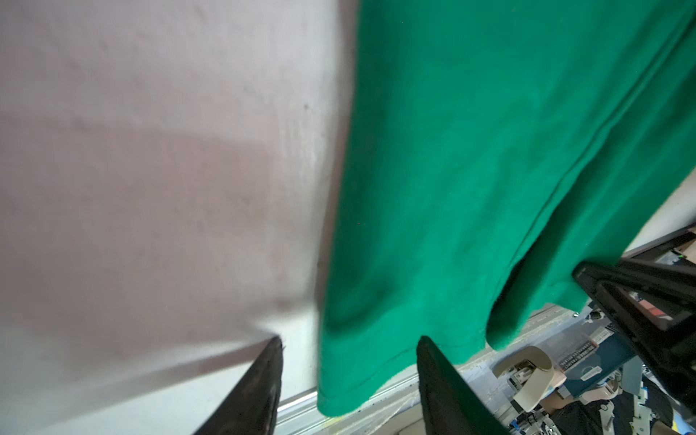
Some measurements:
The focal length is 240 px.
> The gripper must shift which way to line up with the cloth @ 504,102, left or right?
With the gripper as reference, the cloth @ 504,102 sits to the right.
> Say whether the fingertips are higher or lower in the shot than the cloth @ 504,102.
The fingertips are lower in the shot.
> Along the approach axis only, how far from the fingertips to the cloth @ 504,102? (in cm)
Depth-wise, along the approach, the cloth @ 504,102 lies in front of the fingers by 0.5 centimeters.
